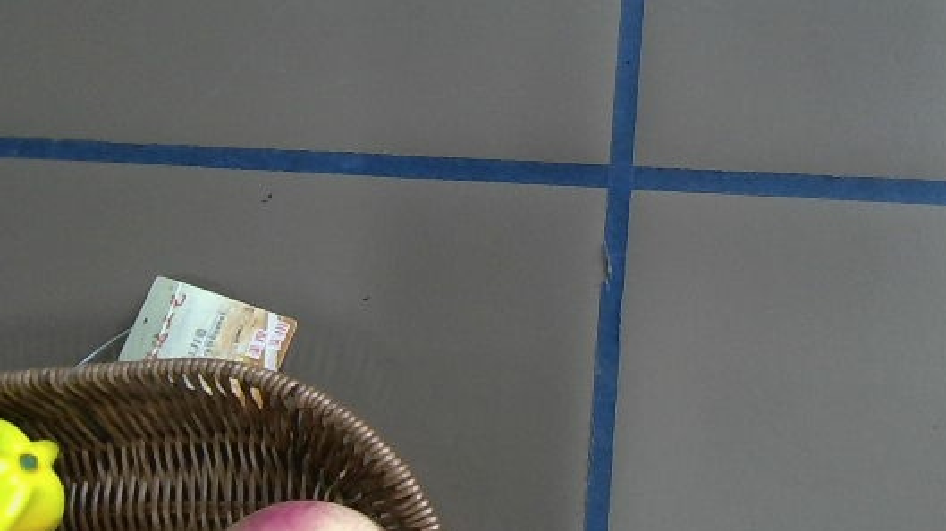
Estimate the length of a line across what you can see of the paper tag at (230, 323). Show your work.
Actual size ≈ 7.3 cm
Edge pixels: (137, 318), (296, 328)
Apparent size = √((296 - 137)² + (328 - 318)²) = 159 px
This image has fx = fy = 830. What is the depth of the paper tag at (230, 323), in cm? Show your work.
Distance = focal length × actual size / apparent size = 830 × 7.3 / 159 = 38.1 cm
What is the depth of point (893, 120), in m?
0.34
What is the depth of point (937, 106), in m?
0.34
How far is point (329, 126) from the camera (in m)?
0.37
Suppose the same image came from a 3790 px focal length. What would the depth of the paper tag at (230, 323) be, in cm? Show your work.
Distance = focal length × actual size / apparent size = 3790 × 7.3 / 159 = 174.0 cm
